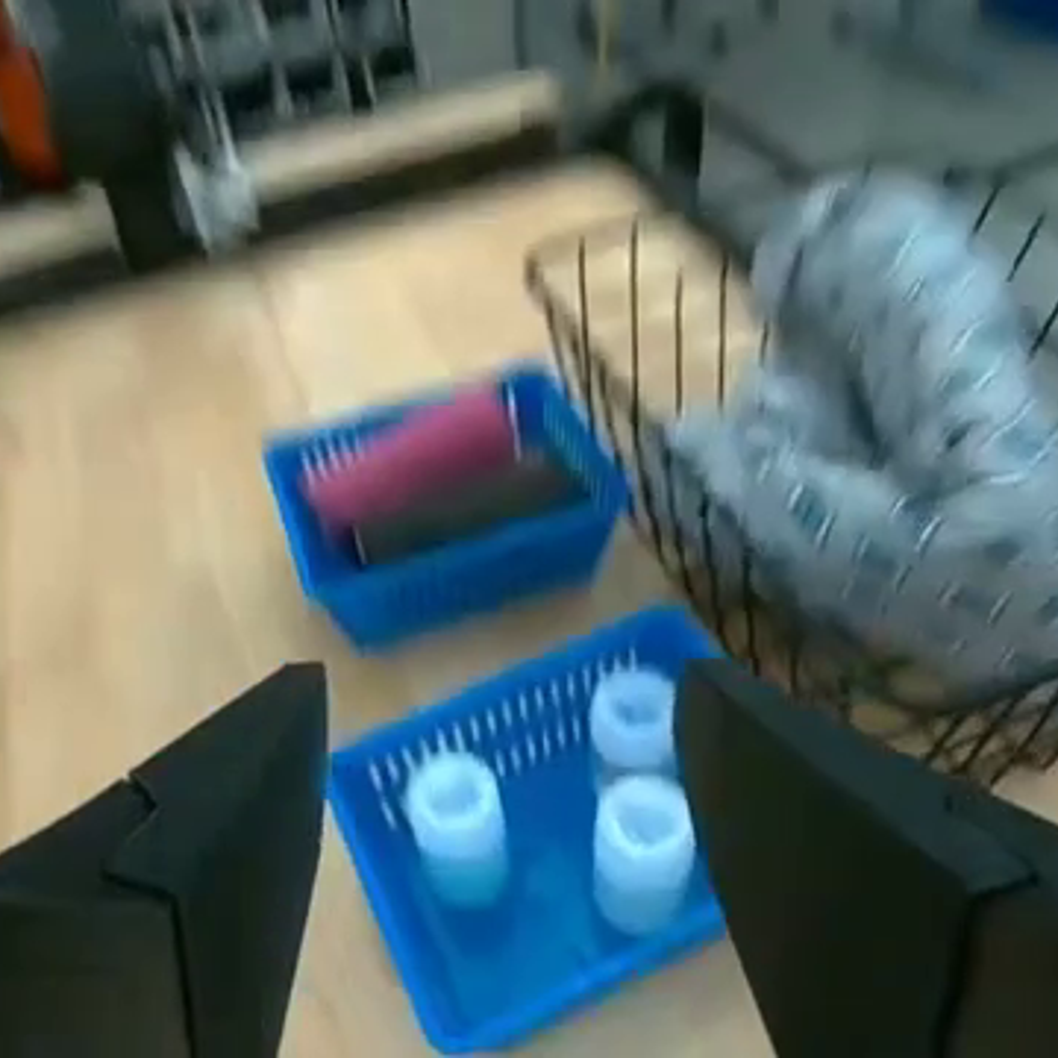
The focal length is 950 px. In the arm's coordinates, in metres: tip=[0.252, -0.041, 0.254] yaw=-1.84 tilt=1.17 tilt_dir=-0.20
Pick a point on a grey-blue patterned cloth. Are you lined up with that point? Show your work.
Grey-blue patterned cloth: at (906, 442)
Spot straight below the gripper: below the picture
Gap right in the picture ≈ 0.142 m
Gap up in the picture ≈ 0.199 m
Picture right, in the arm's axes = (cos(yaw), sin(yaw)) = (cos(-1.84), sin(-1.84)) = (-0.266, -0.964)
Picture up, in the arm's axes = (-sin(yaw), cos(yaw)) = (0.964, -0.266)
Move = gap right × picture right + gap up × picture up = 0.142 × (-0.266, -0.964) + 0.199 × (0.964, -0.266) = (0.154, -0.190) m
Goal = tip + move = (0.252, -0.041) + (0.154, -0.190) = (0.406, -0.231) m
Length of the move = √(0.154² + (-0.190)²) = 0.245 m
Lined up (within 0.02 m)? 0.245 ≥ 0.02, so no
